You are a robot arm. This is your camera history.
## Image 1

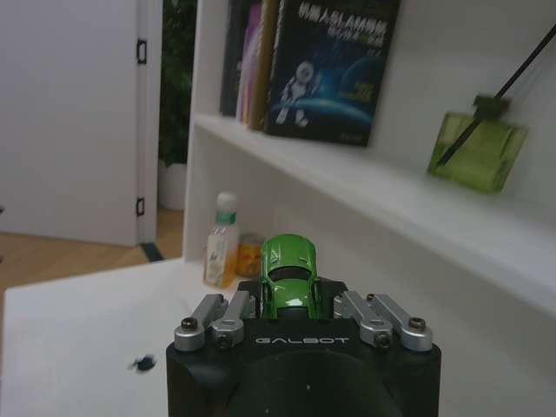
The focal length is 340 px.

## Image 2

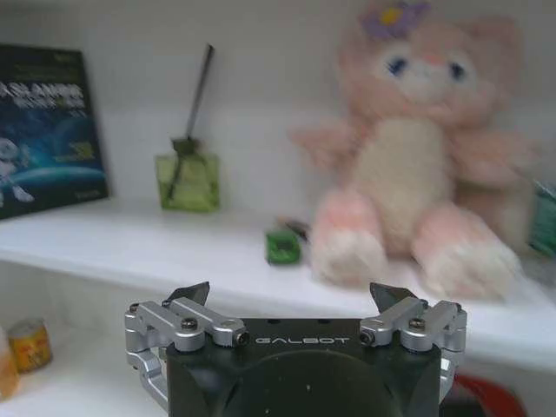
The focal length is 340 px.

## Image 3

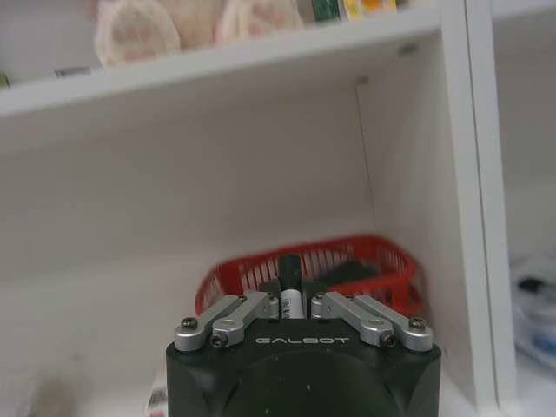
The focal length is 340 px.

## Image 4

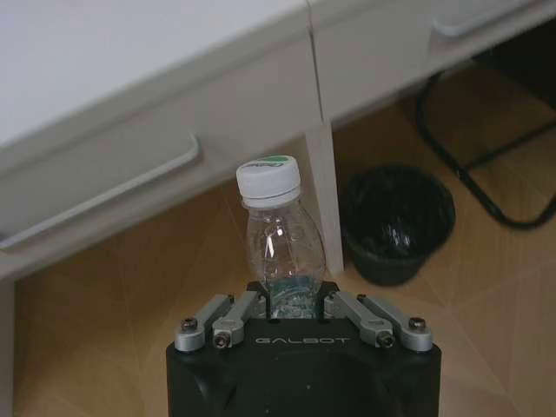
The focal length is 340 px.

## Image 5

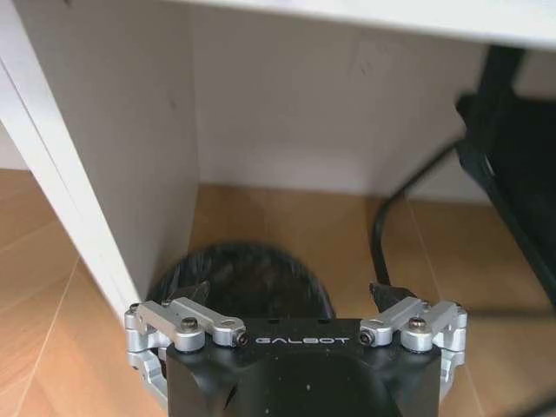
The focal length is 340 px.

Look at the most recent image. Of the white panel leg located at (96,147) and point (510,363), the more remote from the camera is point (510,363).
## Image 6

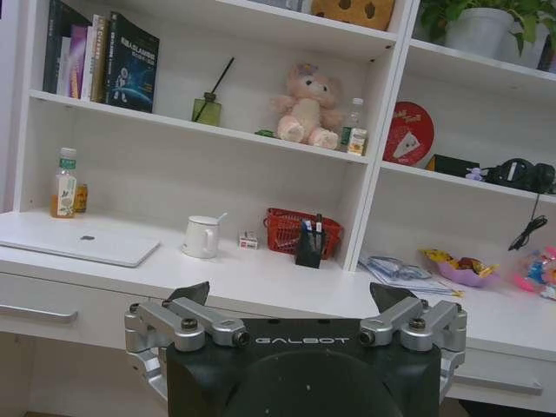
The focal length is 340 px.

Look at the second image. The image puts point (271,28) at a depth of 4.1 in.
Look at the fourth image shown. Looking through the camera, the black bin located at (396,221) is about 35.6 in away.
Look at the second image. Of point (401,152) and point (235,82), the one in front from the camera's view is point (401,152).
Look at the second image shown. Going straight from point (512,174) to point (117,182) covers 5.6 in.
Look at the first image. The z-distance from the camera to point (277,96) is 18.9 in.
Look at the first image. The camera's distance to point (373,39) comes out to 20.1 in.
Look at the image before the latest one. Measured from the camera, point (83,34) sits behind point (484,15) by 3.0 in.
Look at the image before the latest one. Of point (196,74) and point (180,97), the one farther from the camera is point (196,74).
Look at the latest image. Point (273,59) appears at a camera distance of 45.1 in.
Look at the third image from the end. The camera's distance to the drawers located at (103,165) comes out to 12.7 in.
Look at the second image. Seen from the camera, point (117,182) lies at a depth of 5.9 in.
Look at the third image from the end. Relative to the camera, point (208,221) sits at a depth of 43.2 in.
